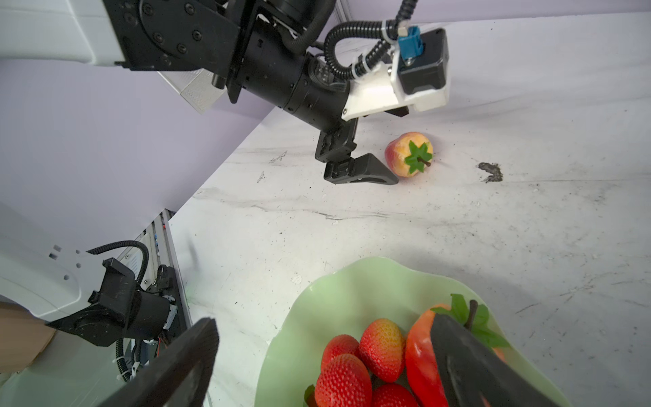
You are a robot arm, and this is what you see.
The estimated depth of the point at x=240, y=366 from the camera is 296 mm.
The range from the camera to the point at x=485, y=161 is 282 mm.
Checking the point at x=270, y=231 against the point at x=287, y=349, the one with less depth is the point at x=287, y=349.
